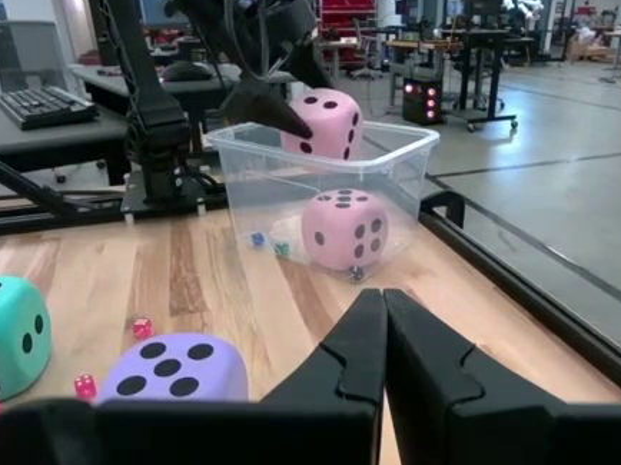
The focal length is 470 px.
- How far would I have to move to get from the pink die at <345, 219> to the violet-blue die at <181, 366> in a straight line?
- 26.5cm
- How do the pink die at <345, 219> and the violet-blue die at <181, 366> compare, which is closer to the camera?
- The violet-blue die
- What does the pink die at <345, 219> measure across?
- 10.1cm
